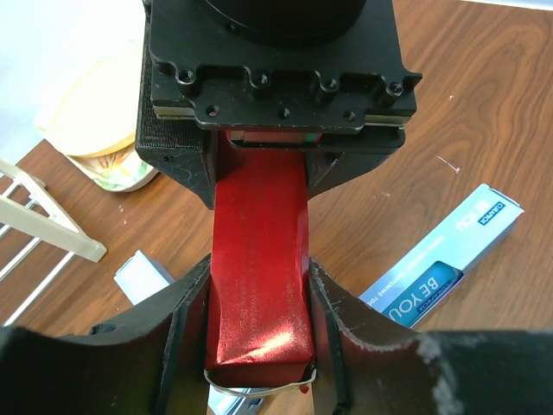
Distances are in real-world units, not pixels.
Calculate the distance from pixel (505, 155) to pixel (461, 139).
Measured in 3D, the distance from pixel (505, 155) to pixel (461, 139) is 3.8 cm.
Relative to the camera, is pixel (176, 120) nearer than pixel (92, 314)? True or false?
true
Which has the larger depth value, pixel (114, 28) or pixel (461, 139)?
Of pixel (114, 28) and pixel (461, 139), the one with the larger depth is pixel (114, 28).
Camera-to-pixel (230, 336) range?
Pixel (230, 336) lies at roughly 10.6 cm from the camera.
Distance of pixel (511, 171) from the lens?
The depth of pixel (511, 171) is 27.9 cm.
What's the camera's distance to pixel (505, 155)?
The picture puts pixel (505, 155) at a depth of 28.7 cm.
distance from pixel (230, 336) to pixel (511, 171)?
The distance from pixel (230, 336) to pixel (511, 171) is 28.0 cm.
